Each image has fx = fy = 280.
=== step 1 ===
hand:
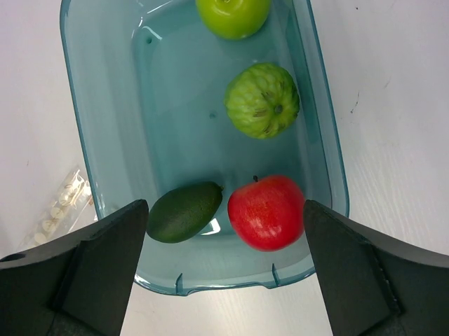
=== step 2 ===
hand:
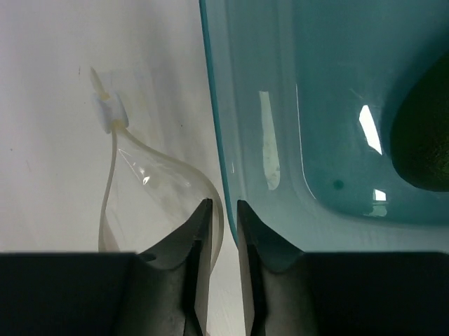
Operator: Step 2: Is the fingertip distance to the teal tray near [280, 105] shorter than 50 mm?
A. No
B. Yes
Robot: A
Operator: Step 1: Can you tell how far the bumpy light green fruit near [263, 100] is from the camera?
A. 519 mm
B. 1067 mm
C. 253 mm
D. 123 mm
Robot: C
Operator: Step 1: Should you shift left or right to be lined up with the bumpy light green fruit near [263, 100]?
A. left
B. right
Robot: B
